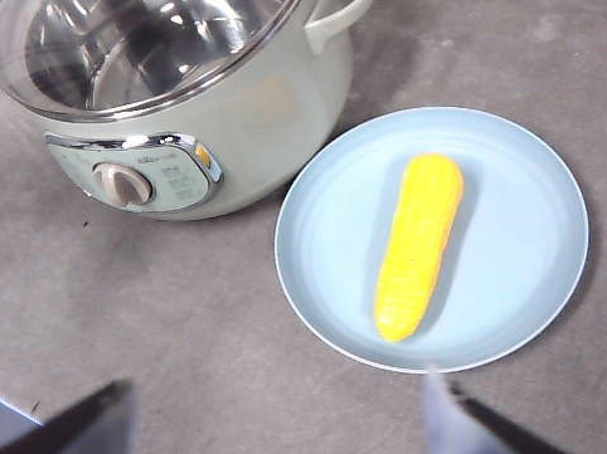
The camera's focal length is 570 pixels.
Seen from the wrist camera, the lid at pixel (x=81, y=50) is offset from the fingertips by 15.9cm left.
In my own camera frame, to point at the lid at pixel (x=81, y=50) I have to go up.
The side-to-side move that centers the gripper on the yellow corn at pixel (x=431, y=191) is 9.6cm right.
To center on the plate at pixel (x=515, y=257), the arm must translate right.
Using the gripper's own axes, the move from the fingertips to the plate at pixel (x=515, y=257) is 15.2cm right, 4.7cm down and 23.7cm forward.
